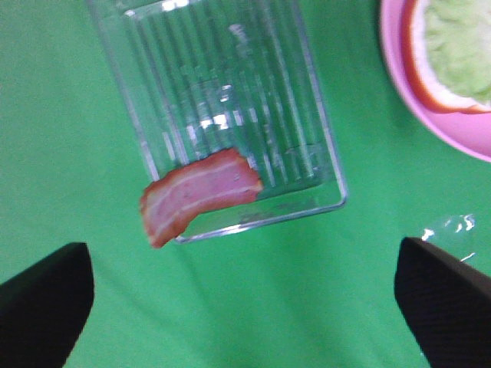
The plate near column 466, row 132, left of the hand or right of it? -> right
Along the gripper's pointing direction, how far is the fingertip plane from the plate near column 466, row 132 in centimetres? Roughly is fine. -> 18
